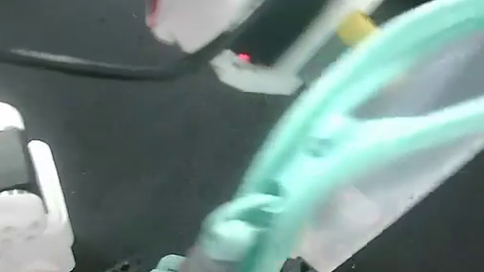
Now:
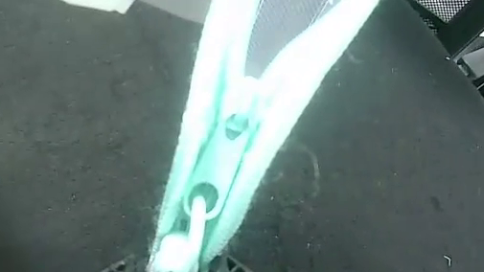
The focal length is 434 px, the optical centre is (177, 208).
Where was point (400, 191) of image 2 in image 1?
out of view
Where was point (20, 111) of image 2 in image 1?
[147, 180]
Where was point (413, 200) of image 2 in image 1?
out of view
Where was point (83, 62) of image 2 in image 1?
[206, 138]
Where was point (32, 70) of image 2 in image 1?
[160, 143]
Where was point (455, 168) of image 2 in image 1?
out of view
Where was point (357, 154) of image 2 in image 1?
[479, 248]
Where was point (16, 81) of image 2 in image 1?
[146, 153]
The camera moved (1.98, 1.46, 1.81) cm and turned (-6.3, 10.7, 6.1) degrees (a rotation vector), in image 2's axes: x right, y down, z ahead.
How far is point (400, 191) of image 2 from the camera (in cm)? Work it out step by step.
In image 1: out of view, so can't triangulate
Estimated depth ≈ 36.0 cm
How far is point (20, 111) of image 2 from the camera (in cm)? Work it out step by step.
In image 1: (147, 180)
Lens distortion: small
With the camera's turn undone = (147, 180) rotated by (6.3, -10.7, -6.1) degrees = (57, 138)
Disparity in x = 57 − 20 = 37 px
Pixels from centre = 57 − 177 = -120 px
Depth = (focal length × move right − pixels from centre × move ahead) ÷ disparity = (434 × 1.98 − (-120) × 1.81) ÷ 37 = (859.32 − (-217.2)) ÷ 37 = 1076.52 ÷ 37 = 29.1 cm
